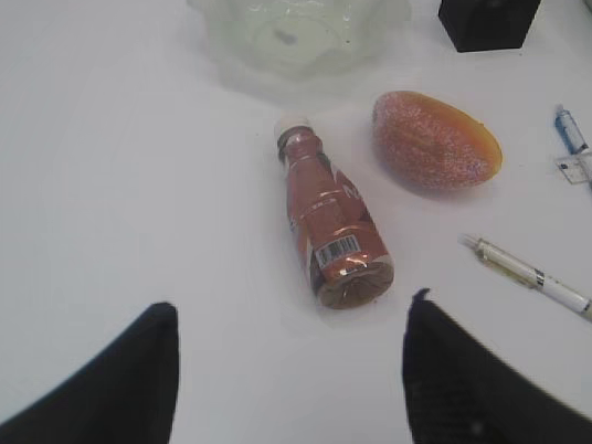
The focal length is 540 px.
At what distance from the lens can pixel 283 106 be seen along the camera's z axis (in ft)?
1.67

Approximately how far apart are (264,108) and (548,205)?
25.9cm

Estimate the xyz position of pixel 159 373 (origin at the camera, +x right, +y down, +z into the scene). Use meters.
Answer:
(-0.026, 0.029, 0.104)

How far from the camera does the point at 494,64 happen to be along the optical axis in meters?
0.56

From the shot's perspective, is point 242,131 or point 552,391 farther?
point 242,131

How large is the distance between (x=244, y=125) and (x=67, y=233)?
17.8cm

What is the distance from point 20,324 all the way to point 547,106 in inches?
19.23

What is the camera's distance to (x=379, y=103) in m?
0.46

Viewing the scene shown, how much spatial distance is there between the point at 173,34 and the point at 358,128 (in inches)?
8.99

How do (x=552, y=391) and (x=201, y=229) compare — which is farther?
(x=201, y=229)

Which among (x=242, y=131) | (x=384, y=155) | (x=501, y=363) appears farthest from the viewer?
(x=242, y=131)

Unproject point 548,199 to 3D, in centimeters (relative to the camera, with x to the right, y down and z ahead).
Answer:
(20.8, -1.9, 45.8)

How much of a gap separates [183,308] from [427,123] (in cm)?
23.0

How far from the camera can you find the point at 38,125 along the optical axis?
1.578 feet

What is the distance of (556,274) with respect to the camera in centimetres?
41.6

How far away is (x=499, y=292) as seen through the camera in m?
0.40

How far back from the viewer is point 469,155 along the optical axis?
41.8cm

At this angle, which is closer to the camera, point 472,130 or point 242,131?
point 472,130

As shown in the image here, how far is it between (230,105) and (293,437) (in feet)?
0.99

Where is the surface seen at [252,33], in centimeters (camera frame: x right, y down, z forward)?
(-4.7, -20.1, 57.2)

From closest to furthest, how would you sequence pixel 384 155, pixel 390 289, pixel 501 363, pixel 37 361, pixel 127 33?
pixel 501 363
pixel 37 361
pixel 390 289
pixel 384 155
pixel 127 33

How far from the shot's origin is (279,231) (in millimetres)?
426

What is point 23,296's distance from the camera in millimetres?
384
